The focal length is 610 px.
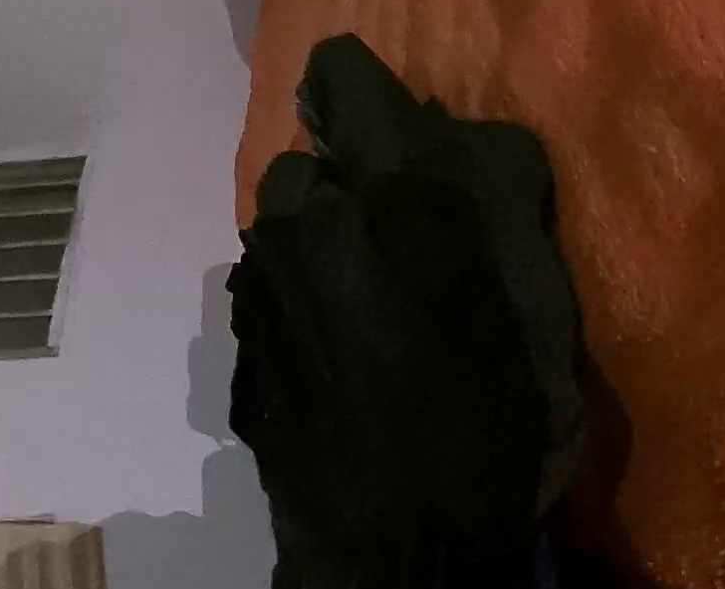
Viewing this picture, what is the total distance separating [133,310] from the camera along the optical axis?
1202 mm

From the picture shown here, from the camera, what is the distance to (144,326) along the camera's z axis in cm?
119.0

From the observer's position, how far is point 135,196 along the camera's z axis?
52.90 inches

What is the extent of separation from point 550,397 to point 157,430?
1098 mm

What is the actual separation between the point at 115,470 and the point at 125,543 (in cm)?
13.7

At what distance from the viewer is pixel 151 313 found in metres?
1.208

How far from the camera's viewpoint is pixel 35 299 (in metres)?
1.183

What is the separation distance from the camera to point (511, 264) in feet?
0.351

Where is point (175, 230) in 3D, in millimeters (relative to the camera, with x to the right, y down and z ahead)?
(-420, -145, 1324)

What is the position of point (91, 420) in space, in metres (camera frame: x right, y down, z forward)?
(-0.524, 0.224, 1.069)

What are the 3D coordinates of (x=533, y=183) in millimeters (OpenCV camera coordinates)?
(32, -22, 113)

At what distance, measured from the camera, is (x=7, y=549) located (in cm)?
88.5

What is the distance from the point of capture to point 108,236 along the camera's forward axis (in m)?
1.278

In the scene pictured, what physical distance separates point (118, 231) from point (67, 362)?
0.322 m

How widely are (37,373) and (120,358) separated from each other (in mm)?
181

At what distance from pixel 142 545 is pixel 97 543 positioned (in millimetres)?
85

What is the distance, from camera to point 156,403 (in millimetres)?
1115
